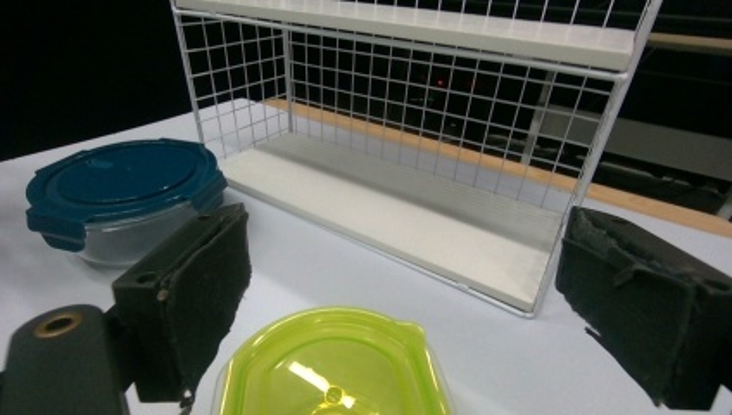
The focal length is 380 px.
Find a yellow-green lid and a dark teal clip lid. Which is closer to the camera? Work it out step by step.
Yellow-green lid: pixel (332, 367), depth ≈ 18.9 cm
Dark teal clip lid: pixel (121, 194), depth ≈ 29.6 cm
Depths: 18.9 < 29.6
Answer: yellow-green lid
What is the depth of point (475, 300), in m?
0.313
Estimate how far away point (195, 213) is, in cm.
30.9
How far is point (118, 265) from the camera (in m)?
0.303
